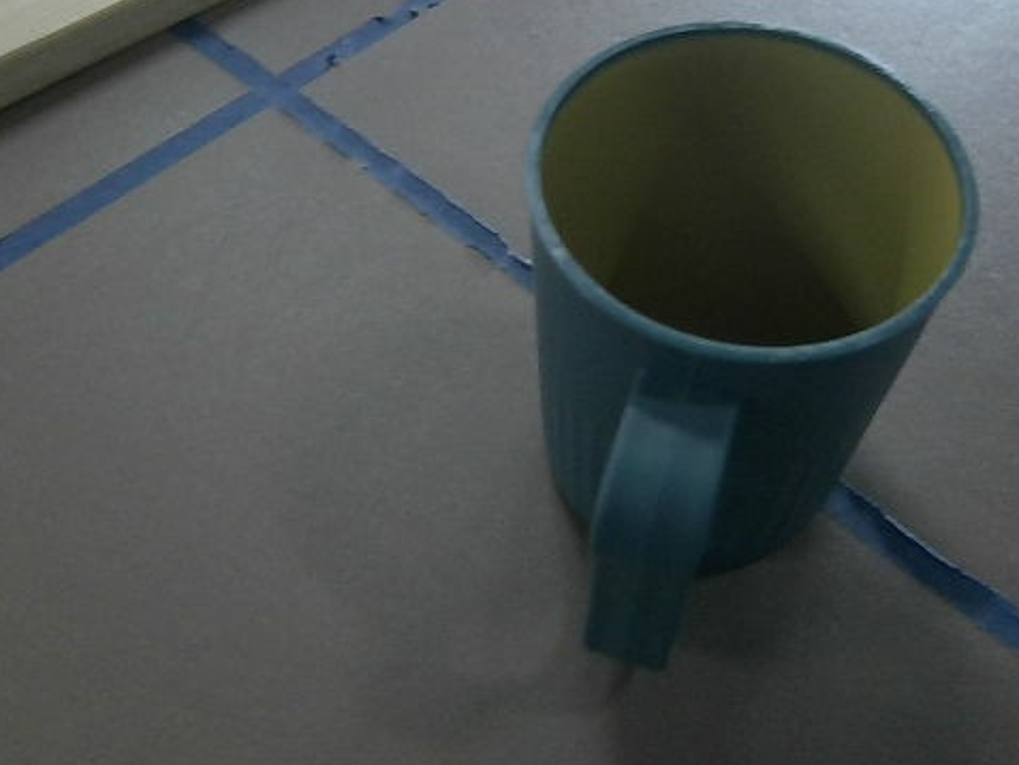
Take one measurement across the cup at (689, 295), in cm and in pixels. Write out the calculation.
Actual size: about 11.8 cm
Endpoints: (567, 502), (838, 46)
Size in pixels = sqrt((838 - 567)^2 + (502 - 46)^2) = 530 px
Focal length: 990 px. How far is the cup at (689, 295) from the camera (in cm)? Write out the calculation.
Distance = focal length * actual size / size in pixels = 990 * 11.8 / 530 = 22.0 cm
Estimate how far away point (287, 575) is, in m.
0.222
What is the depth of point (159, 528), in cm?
22.6
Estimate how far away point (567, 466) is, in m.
0.222
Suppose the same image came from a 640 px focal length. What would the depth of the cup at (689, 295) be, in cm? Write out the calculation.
Distance = focal length * actual size / size in pixels = 640 * 11.8 / 530 = 14.2 cm
